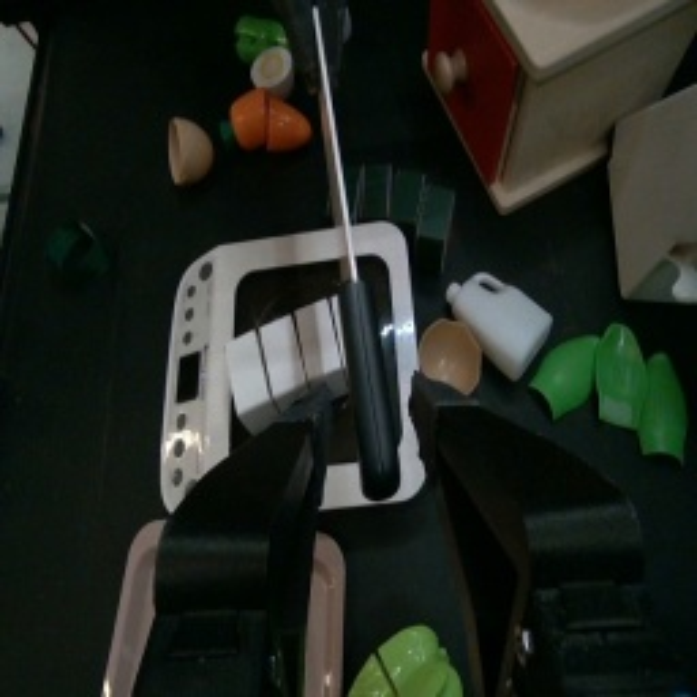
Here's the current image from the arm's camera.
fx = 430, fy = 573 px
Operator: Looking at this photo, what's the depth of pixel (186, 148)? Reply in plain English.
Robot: Roughly 35.5 cm from the viewpoint.
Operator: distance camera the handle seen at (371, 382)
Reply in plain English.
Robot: About 14.9 cm from the camera.
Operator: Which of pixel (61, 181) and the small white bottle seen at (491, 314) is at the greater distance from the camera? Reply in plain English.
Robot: Pixel (61, 181) is the farther one.
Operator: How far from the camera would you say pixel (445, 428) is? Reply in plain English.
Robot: Looks like 11.0 cm.
